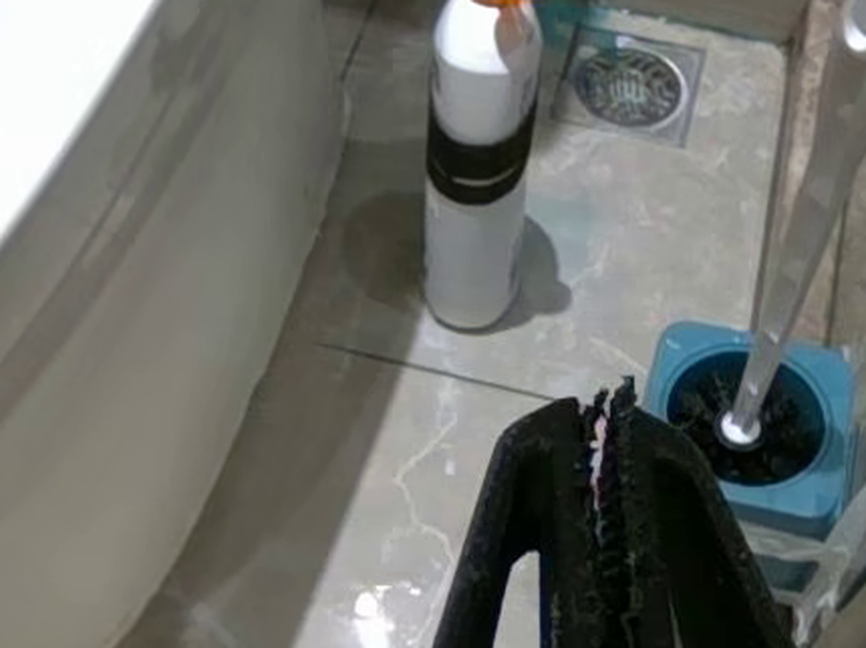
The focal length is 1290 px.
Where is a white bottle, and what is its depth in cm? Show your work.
Pixel: (488, 47)
Edges: (430, 129), (530, 140)
Apparent size = √((530 - 430)² + (140 - 129)²) = 101 px
Real size ≈ 5.5 cm
Depth = focal length × real size / apparent size = 1290 × 5.5 / 101 = 70.2 cm
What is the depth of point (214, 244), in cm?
71.2
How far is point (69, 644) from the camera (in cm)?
70.5
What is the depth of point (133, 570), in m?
0.723
